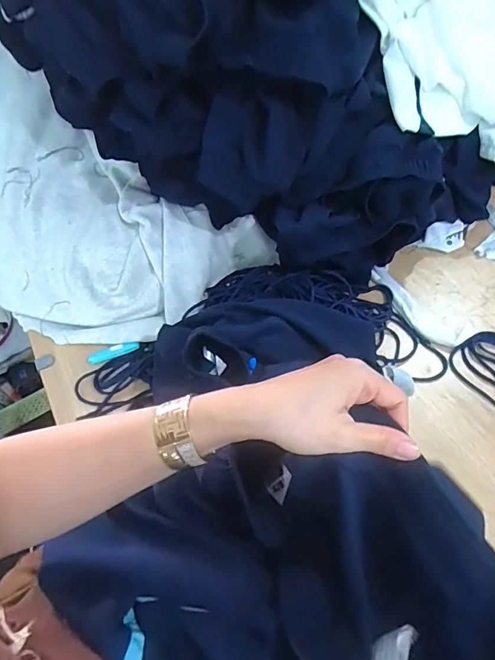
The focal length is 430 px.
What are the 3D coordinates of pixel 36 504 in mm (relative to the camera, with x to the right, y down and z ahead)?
(-144, 119, 313)

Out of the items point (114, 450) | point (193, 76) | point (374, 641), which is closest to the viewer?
point (114, 450)

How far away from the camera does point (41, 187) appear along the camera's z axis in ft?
2.16

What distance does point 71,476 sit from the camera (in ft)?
1.02

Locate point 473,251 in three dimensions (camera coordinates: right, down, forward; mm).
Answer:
(365, -128, 670)

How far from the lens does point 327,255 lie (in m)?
0.57

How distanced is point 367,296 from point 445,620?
0.40 metres

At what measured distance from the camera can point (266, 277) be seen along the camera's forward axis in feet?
2.00

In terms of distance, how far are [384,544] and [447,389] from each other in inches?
9.72

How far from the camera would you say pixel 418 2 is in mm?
581

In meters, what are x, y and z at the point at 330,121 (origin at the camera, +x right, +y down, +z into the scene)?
(0.102, -0.256, 0.511)

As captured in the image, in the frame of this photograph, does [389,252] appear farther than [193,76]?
Yes

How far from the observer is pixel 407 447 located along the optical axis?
0.966 ft

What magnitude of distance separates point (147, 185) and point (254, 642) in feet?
1.94

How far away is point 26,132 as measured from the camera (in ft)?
2.19

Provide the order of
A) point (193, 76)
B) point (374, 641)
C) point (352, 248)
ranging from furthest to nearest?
point (352, 248)
point (193, 76)
point (374, 641)

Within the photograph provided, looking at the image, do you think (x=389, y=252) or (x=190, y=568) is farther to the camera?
(x=389, y=252)

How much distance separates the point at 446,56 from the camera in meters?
0.59

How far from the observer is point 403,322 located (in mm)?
601

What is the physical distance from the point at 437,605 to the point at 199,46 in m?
0.55

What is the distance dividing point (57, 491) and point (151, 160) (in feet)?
1.41

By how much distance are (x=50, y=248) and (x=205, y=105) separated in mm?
303
